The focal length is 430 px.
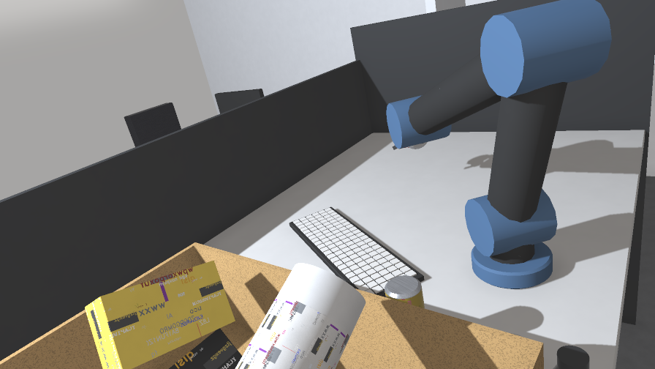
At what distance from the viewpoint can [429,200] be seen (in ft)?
3.784

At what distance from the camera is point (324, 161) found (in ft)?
5.263

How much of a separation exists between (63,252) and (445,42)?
1319 mm

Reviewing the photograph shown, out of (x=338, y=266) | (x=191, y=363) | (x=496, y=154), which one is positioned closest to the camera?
(x=191, y=363)

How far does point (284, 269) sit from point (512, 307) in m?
0.390

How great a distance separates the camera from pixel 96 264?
96.1 centimetres

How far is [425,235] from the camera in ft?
3.266

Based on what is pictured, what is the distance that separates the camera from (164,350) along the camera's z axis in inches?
22.16

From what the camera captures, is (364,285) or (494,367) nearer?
(494,367)

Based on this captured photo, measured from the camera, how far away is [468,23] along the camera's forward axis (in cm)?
145.9

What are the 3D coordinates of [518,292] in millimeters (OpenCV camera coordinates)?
(334, 188, 755)

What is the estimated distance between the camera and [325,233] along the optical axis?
42.01 inches

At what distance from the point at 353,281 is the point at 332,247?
15.2 cm

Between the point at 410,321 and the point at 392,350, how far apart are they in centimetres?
6.8

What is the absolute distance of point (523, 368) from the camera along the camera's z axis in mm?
407

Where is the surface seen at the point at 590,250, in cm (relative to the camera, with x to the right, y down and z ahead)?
(49.9, 12.6, 82.1)

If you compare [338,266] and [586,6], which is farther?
[338,266]
